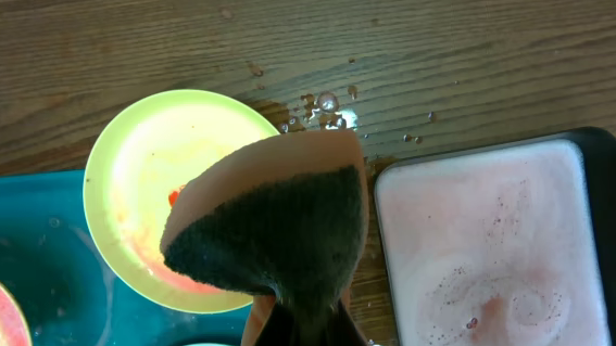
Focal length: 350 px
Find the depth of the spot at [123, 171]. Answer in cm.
Roughly 29.5 cm from the viewpoint.
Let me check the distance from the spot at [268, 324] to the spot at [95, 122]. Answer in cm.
About 32.3 cm apart.
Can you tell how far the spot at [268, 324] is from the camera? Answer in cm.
It's about 7.1 cm away.
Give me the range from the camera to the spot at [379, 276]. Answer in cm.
31.2 cm.
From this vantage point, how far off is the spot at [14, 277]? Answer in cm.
Depth: 32.7 cm.
